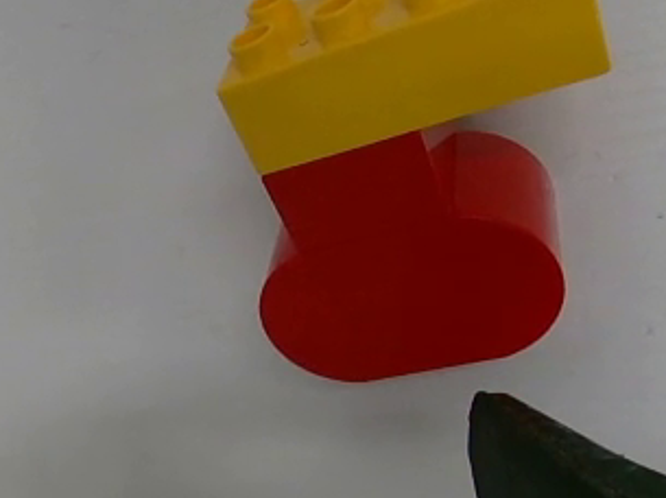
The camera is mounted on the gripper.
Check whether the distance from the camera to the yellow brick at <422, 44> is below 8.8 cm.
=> No
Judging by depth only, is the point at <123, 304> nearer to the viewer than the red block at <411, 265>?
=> No
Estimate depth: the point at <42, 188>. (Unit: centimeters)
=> 25.1 cm
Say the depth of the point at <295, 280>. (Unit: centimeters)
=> 17.7 cm
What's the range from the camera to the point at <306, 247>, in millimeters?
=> 171 mm
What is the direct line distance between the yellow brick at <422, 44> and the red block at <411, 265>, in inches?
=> 1.8 in
